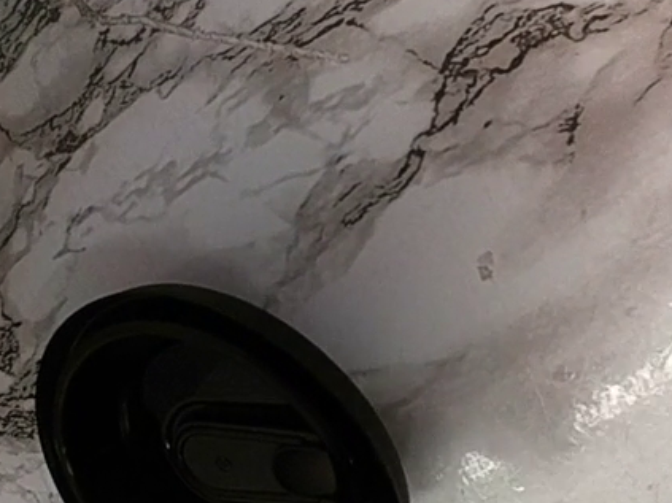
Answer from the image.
**Question:** From where the camera sits, does the point at column 561, row 72 lie nearer than the point at column 57, row 234? Yes or no?
**Answer:** Yes

**Question:** Camera distance of the point at column 652, row 272, in cm? Round it.
**Answer:** Roughly 9 cm

**Question:** How far does the camera sit from the point at column 553, row 76, in cm? Round it.
**Answer:** Roughly 9 cm

**Question:** Now find how far the point at column 594, row 329 is from the point at column 57, row 234. In cm, please. Round it.
**Answer:** Roughly 13 cm

**Question:** Camera distance of the point at column 181, row 334, in cm? Round it.
**Answer:** Roughly 9 cm

**Question:** What distance separates the point at column 610, row 468 from the camera, in cm? Round it.
**Answer:** Roughly 10 cm

**Question:** distance from camera to the point at column 594, row 329, in cm? Round it.
**Answer:** Roughly 10 cm

